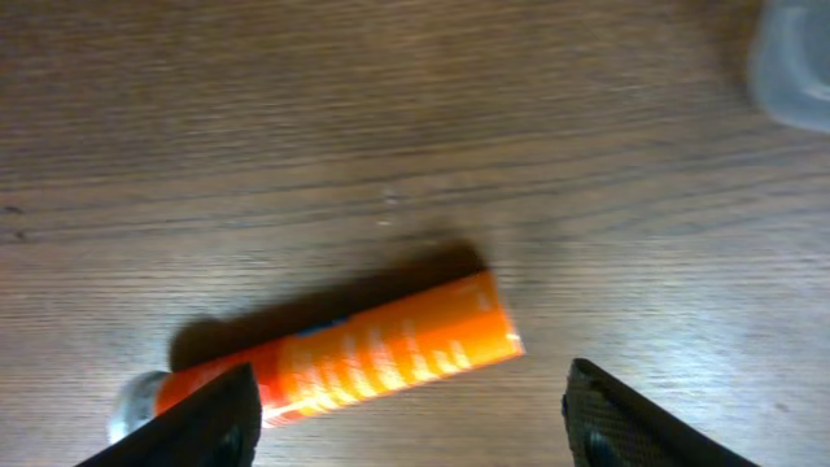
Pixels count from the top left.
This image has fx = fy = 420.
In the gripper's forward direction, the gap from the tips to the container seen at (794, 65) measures 5.6 cm.
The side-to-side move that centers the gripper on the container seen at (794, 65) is 10.7 cm right.
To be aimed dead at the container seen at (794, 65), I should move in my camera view up.
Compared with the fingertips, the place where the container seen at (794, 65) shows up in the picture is higher.
